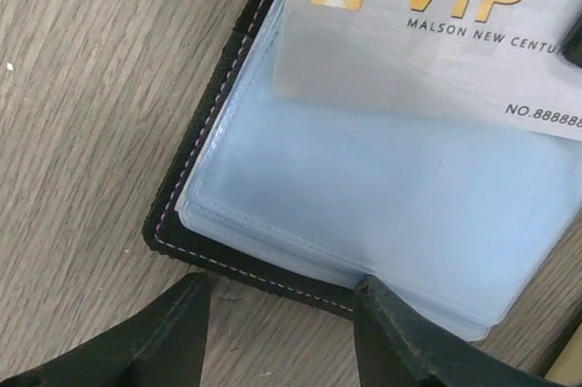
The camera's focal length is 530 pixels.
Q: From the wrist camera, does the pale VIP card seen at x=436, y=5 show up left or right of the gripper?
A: Pretty sure it's right.
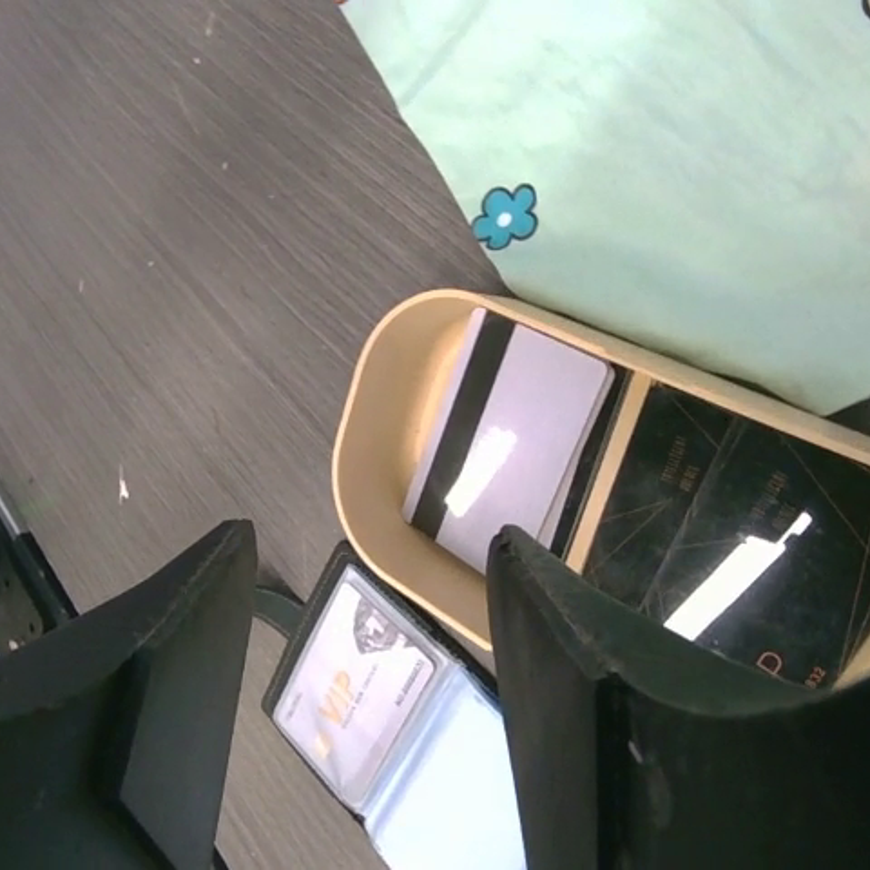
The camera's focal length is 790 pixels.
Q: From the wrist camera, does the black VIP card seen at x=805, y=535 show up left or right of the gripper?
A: Pretty sure it's right.
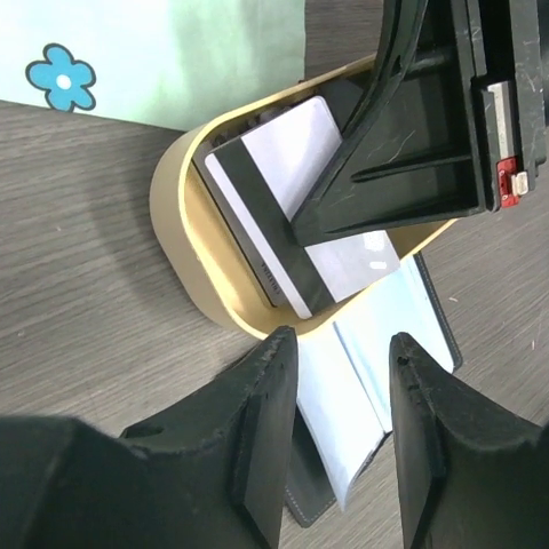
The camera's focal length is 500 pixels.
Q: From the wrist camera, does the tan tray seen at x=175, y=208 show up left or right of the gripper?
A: Pretty sure it's left.
